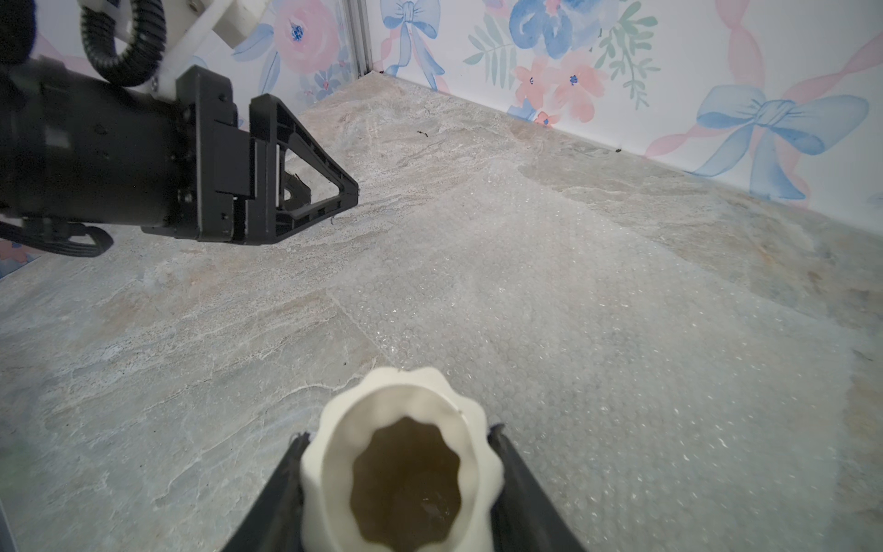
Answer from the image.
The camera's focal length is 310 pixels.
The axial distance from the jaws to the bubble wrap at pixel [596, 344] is 0.178 metres.
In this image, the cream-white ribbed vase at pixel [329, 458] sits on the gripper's left.
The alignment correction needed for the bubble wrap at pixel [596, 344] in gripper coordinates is 0.165 metres right and 0.099 metres down.
